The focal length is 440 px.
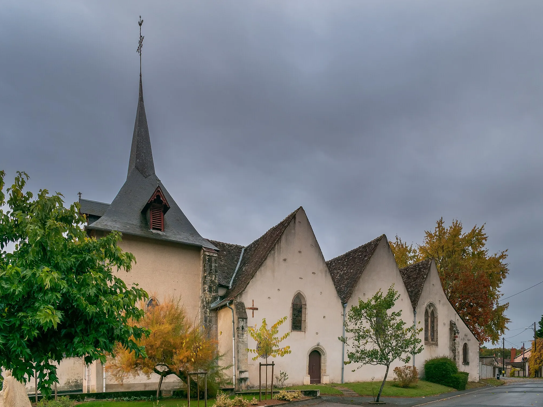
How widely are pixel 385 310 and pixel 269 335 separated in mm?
6003

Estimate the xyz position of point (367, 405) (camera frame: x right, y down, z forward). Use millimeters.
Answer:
(4552, 9578, 20904)

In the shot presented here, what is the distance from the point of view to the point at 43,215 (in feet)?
31.7

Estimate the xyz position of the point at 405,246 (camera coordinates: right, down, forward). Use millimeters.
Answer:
(14229, 4594, 46760)

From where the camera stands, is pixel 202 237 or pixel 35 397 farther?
pixel 202 237

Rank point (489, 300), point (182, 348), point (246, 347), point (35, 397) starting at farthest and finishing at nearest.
point (489, 300)
point (246, 347)
point (182, 348)
point (35, 397)

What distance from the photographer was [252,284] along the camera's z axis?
2632cm

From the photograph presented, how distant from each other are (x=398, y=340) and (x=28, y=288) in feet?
57.9

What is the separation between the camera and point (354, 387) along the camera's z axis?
87.6ft

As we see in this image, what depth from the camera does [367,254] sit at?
3241 centimetres

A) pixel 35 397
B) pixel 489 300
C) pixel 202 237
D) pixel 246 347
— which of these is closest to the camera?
pixel 35 397

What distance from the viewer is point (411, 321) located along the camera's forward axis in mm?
32804

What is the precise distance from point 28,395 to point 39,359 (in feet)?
41.9

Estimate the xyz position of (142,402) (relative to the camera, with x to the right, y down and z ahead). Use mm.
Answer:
(-5799, 8941, 19895)

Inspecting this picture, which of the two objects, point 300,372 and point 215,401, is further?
point 300,372

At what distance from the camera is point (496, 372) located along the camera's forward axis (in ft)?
153

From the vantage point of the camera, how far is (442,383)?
30861 mm

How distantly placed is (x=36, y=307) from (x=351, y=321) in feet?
68.0

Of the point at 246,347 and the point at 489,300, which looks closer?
the point at 246,347

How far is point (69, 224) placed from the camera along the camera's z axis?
1063 centimetres

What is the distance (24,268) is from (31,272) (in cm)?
50

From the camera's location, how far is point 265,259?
27.0m

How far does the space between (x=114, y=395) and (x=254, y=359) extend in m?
7.04
